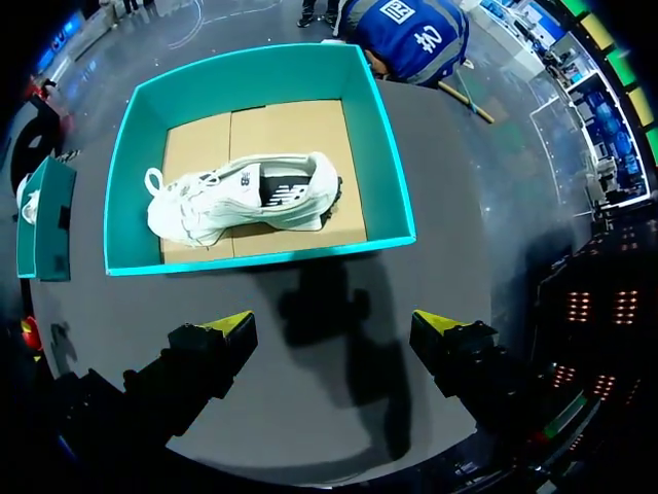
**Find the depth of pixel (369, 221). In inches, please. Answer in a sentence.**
Measured from the camera, pixel (369, 221) is 12.6 inches away.

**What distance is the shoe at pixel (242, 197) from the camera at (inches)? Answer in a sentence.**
The shoe at pixel (242, 197) appears at a camera distance of 8.7 inches.

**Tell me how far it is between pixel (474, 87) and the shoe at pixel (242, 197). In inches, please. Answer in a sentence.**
From pixel (474, 87) to the shoe at pixel (242, 197) it is 102.6 inches.

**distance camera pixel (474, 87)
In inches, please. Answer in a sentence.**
Relative to the camera, pixel (474, 87) sits at a depth of 60.2 inches.

